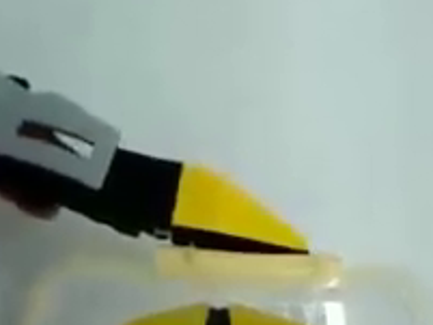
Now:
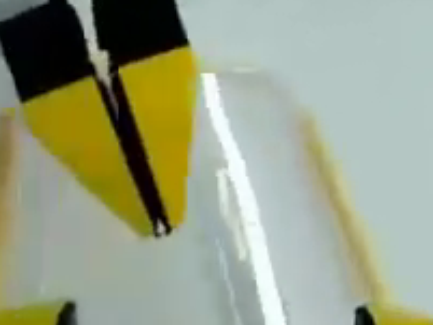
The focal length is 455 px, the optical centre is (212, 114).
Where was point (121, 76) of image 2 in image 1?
moved
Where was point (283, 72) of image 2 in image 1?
[424, 135]
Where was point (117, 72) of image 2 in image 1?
moved
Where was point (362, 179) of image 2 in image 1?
out of view
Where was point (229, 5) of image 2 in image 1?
out of view
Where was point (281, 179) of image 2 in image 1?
out of view
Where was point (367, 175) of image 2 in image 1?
out of view
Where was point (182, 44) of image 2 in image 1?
moved
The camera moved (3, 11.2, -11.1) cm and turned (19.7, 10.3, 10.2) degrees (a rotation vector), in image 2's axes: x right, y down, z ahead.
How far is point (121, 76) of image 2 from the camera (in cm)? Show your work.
Same point in image 1: it moved, so can't triangulate
Depth ≈ 10.8 cm
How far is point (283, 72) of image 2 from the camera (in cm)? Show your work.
Same point in image 1: (424, 135)
Lens distortion: too large to triangulate
Depth ≈ 35.6 cm
